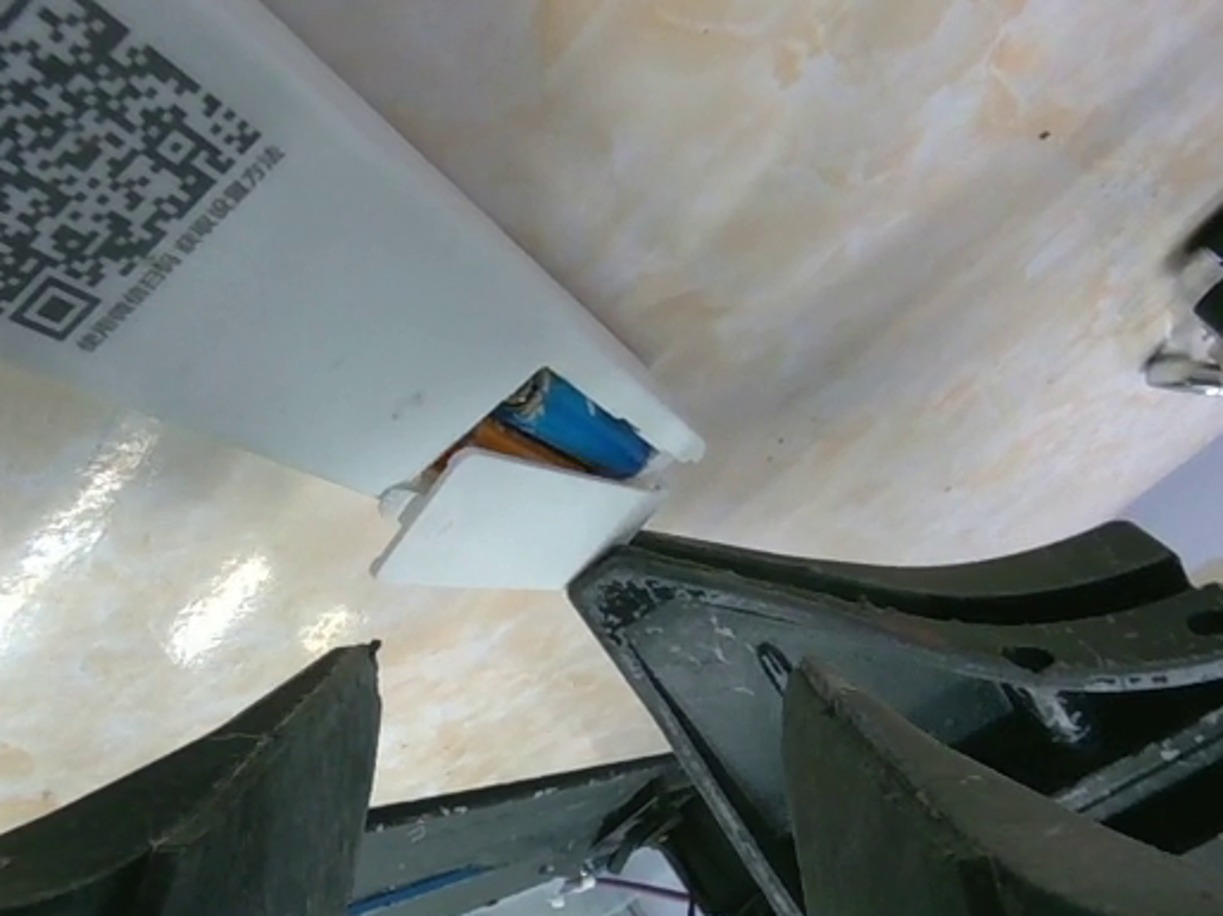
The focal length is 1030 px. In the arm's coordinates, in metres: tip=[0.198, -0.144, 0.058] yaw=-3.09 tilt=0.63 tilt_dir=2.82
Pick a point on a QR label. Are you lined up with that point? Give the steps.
QR label: pixel (17, 155)
Where the gripper would land if it went straight down: (476, 546)
Error right in the image ≈ -0.029 m
Error up in the image ≈ 0.090 m
Image right, in the arm's axes = (cos(yaw), sin(yaw)) = (cos(-3.09), sin(-3.09)) = (-0.999, -0.052)
Image up, in the arm's axes = (-sin(yaw), cos(yaw)) = (0.052, -0.999)
Move = error right × image right + error up × image up = -0.029 × (-0.999, -0.052) + 0.090 × (0.052, -0.999) = (0.034, -0.088) m
Target = tip + move = (0.198, -0.144) + (0.034, -0.088) = (0.232, -0.232) m
Distance to move = √(0.034² + (-0.088)²) = 0.094 m
Lined up (within 0.02 m)? 0.094 ≥ 0.02, so no
